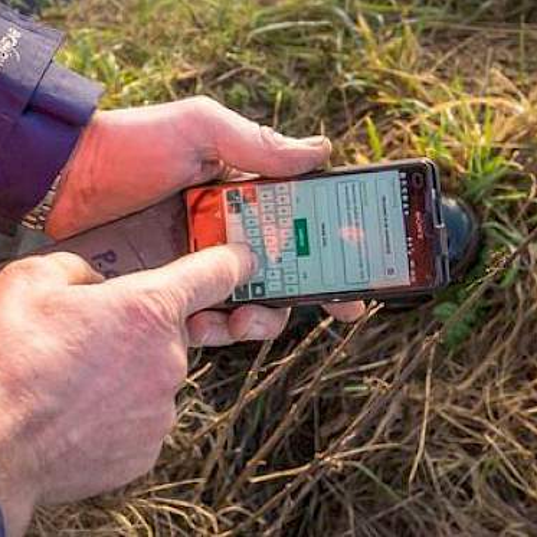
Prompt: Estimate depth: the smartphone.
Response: 86.2 cm from the camera.

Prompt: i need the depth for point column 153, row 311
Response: I'd say 75.6 cm.

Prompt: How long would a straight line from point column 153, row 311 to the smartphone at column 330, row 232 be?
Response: Estimated: 14.3 cm.

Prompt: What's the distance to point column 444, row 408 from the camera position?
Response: It's roughly 93.4 cm from the lens.

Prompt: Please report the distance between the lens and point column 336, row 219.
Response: It's 86.2 cm away.

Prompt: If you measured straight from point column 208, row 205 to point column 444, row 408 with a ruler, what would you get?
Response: My estimate is 19.5 cm.

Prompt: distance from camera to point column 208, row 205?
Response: I'd say 87.2 cm.

